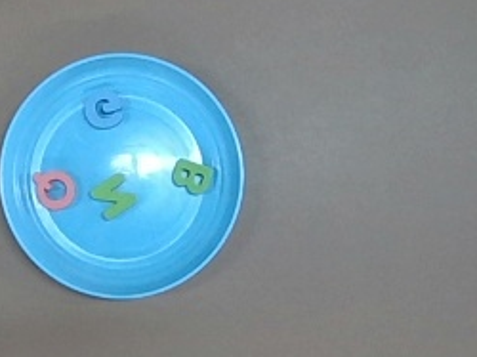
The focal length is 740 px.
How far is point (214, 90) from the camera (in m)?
0.622
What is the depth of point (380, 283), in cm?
62.7
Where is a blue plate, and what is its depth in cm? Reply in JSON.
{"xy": [161, 243], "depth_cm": 61.9}
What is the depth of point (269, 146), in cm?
62.3
